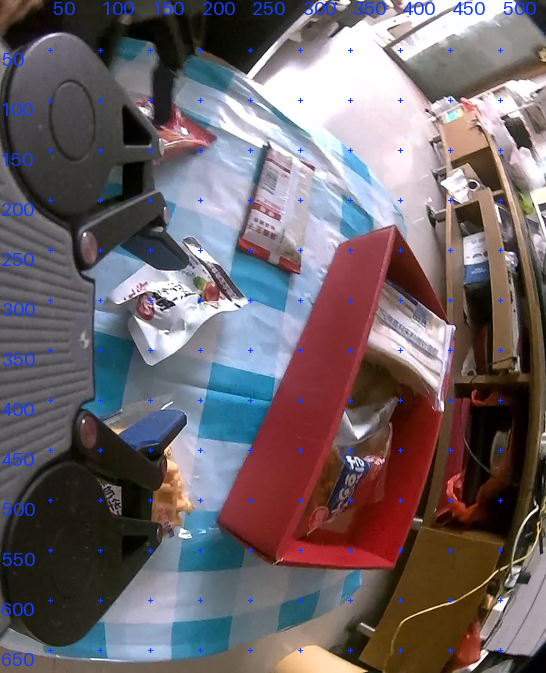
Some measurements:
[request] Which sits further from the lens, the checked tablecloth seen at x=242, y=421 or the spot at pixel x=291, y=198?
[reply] the spot at pixel x=291, y=198
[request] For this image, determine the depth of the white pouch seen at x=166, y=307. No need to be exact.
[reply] 0.19m
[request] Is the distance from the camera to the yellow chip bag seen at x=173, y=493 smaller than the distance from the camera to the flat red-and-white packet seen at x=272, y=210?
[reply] yes
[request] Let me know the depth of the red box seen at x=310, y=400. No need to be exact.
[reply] 0.21m
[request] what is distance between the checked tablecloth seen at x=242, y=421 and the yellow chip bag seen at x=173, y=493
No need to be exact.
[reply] 0.08m
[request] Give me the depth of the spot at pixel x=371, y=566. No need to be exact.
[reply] 0.20m
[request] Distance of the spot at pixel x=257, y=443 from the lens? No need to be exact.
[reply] 0.22m
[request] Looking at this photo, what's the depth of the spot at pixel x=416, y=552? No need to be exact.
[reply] 0.55m
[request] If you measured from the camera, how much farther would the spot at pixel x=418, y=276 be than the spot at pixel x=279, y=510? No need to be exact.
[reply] 0.12m
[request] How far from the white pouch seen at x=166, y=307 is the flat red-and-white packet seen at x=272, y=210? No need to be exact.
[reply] 0.13m
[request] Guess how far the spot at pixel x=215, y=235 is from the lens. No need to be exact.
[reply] 0.23m
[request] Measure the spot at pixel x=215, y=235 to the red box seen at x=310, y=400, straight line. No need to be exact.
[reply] 0.14m
